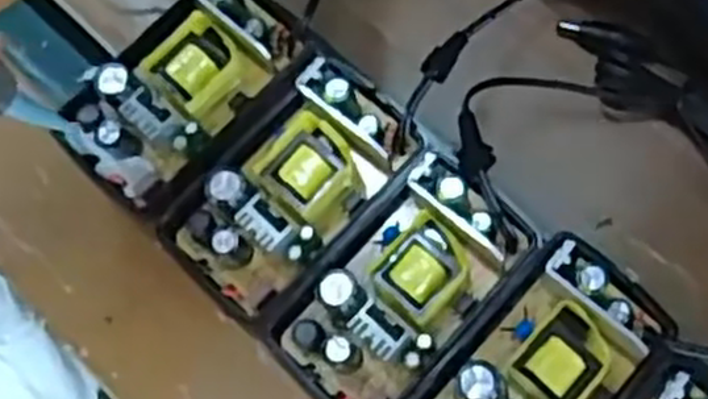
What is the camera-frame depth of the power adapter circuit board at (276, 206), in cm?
29.8
